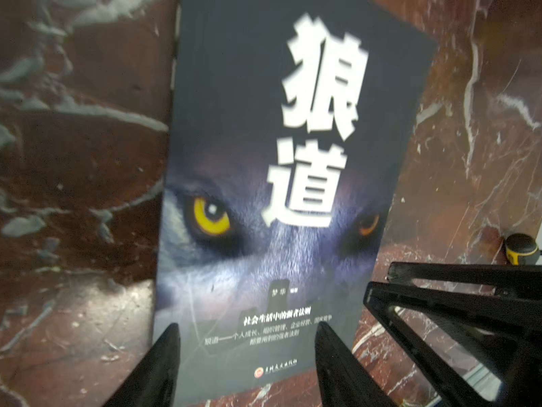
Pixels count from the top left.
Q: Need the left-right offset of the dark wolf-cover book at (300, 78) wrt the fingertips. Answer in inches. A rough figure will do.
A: 1 inch to the right
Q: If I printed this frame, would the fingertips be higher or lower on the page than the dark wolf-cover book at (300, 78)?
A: lower
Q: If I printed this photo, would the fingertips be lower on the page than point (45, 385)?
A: no
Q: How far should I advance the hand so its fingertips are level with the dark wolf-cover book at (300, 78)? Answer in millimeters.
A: 61 millimeters
